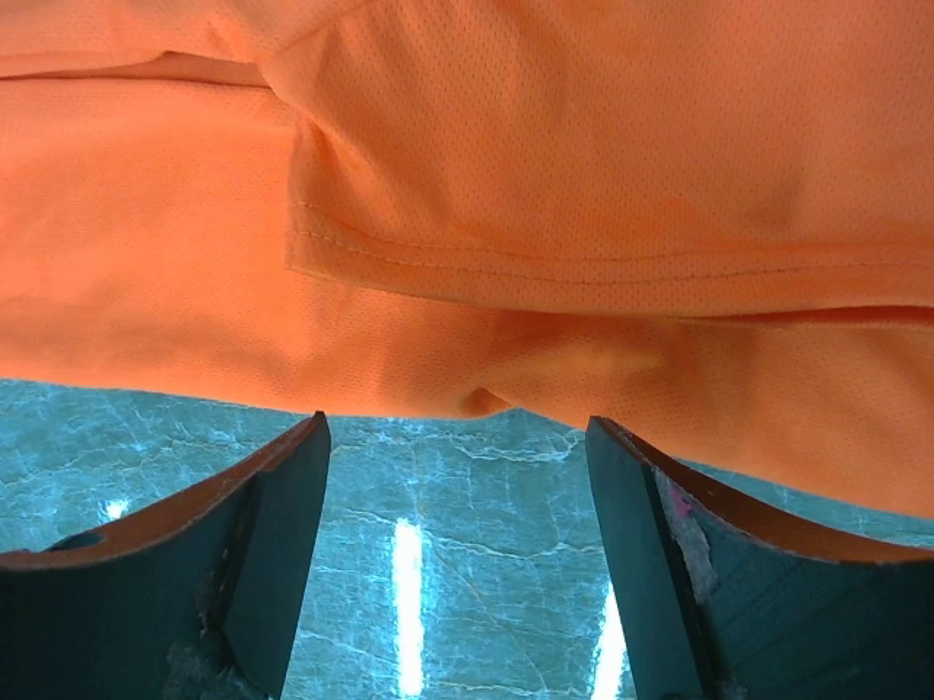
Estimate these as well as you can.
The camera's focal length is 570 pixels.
The gap between the jaw tips and the orange cloth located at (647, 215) is about 71mm.
